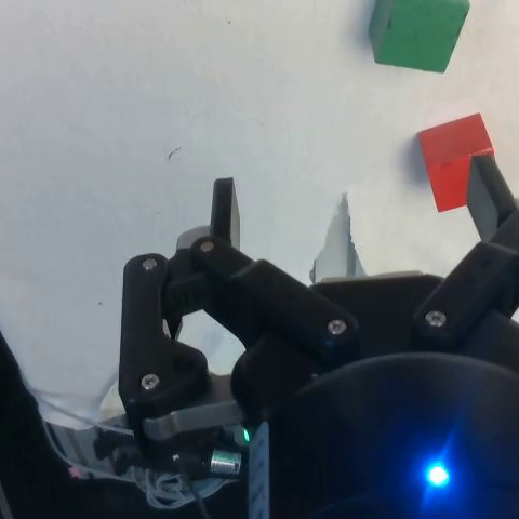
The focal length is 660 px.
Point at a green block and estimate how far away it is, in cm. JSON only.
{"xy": [414, 32], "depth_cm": 42.6}
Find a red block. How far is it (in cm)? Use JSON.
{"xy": [450, 145], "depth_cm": 51.0}
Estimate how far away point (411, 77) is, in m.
0.504
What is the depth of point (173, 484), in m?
0.932
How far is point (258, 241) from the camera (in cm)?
62.5
